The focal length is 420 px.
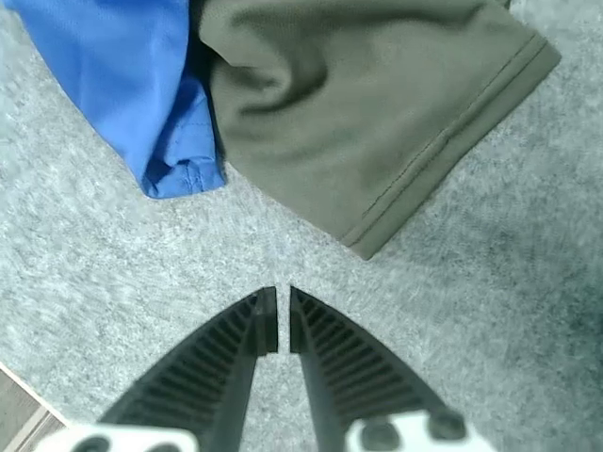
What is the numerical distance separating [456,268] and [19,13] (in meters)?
0.245

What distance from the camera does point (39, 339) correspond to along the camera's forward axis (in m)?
0.247

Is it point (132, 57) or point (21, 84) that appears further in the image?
point (21, 84)

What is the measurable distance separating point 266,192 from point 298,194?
0.059ft

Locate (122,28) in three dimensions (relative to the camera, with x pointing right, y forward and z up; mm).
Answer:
(-78, 189, 88)

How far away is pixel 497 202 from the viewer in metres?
0.223

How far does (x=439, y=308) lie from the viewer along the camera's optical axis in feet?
0.748

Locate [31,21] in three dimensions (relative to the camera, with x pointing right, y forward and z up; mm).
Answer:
(-122, 192, 93)

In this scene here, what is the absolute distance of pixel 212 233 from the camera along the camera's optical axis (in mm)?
236

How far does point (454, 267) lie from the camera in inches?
8.92

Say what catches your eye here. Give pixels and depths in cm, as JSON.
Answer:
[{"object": "blue shirt", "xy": [112, 86], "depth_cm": 20.7}]

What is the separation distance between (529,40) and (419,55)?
53 millimetres

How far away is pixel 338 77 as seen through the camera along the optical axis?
21.7 cm

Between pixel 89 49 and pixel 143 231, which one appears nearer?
pixel 89 49

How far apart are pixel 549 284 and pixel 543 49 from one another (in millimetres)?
119

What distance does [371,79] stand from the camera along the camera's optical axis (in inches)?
8.39

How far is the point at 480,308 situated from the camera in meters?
0.227
